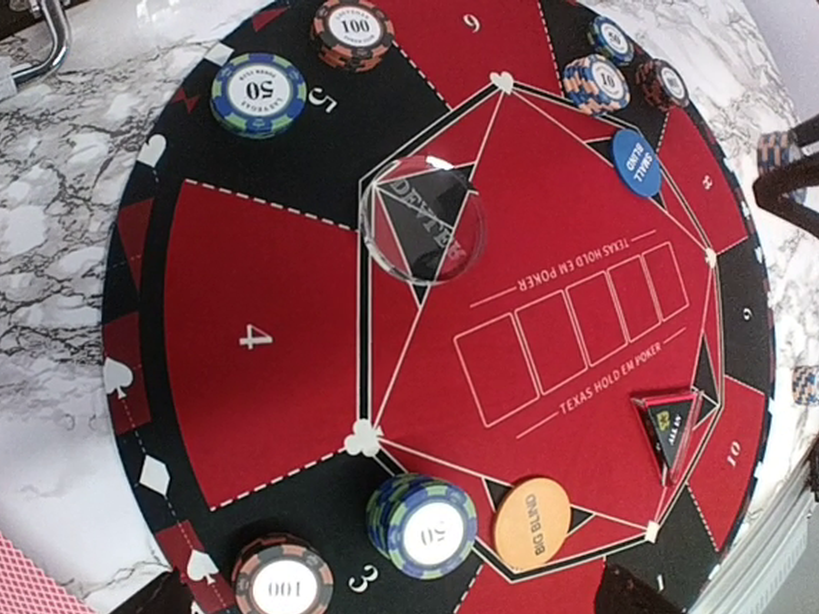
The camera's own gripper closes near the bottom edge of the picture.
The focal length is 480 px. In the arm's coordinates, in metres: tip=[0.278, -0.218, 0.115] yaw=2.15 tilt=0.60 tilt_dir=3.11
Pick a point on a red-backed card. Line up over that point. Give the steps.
Red-backed card: at (12, 596)
Spot straight below the gripper: (298, 495)
Error right in the picture: about -0.128 m
Error up in the picture: about -0.043 m
Picture right, in the arm's axes = (cos(yaw), sin(yaw)) = (cos(2.15), sin(2.15)) = (-0.547, 0.837)
Picture up, in the arm's axes = (-sin(yaw), cos(yaw)) = (-0.837, -0.547)
Move = error right * picture right + error up * picture up = -0.128 * (-0.547, 0.837) + (-0.043) * (-0.837, -0.547) = (0.106, -0.084) m
Target = tip + move = (0.278, -0.218) + (0.106, -0.084) = (0.384, -0.302) m
Length of the move = sqrt(0.106^2 + (-0.084)^2) = 0.135 m
Already lined up (within 0.02 m)? 0.135 >= 0.02, so no
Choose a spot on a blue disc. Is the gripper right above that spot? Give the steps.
Blue disc: at (638, 164)
Spot straight below the gripper: (298, 495)
Error right in the picture: about 0.216 m
Error up in the picture: about 0.182 m
Picture right, in the arm's axes = (cos(yaw), sin(yaw)) = (cos(2.15), sin(2.15)) = (-0.547, 0.837)
Picture up, in the arm's axes = (-sin(yaw), cos(yaw)) = (-0.837, -0.547)
Move = error right * picture right + error up * picture up = 0.216 * (-0.547, 0.837) + 0.182 * (-0.837, -0.547) = (-0.270, 0.081) m
Target = tip + move = (0.278, -0.218) + (-0.270, 0.081) = (0.008, -0.137) m
Length of the move = sqrt((-0.270)^2 + 0.081^2) = 0.282 m
Lined up (within 0.02 m)? 0.282 >= 0.02, so no
